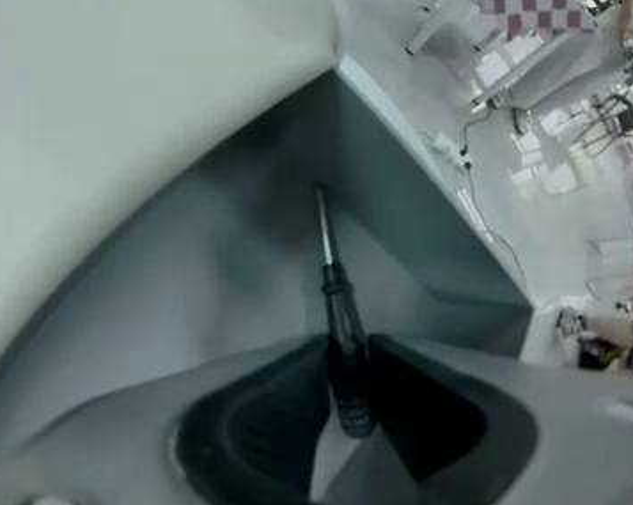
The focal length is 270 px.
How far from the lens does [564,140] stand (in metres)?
1.671

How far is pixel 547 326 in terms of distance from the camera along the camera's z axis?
1.204 meters

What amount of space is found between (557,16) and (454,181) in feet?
3.006

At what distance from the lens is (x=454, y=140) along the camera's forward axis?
3.777 feet

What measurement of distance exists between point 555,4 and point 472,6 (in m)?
1.706

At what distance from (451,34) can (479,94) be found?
0.615m

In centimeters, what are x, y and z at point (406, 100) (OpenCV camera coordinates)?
(43.0, -72.0, 109.3)

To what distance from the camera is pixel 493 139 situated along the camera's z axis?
4.165 feet

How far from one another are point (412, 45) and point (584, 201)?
1.966m

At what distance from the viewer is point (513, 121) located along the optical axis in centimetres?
137.8

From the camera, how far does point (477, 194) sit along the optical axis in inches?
45.24

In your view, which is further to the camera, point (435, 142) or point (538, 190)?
point (538, 190)

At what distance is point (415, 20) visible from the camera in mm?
1245

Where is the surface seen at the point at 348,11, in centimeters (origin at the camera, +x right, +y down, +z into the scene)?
(15.2, -128.8, 107.4)

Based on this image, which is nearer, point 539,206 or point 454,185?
point 454,185

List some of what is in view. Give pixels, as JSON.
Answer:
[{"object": "lid", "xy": [27, 144]}, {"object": "screwdriver", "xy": [336, 296]}, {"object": "open box", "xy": [422, 199]}]

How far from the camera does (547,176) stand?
56.15 inches
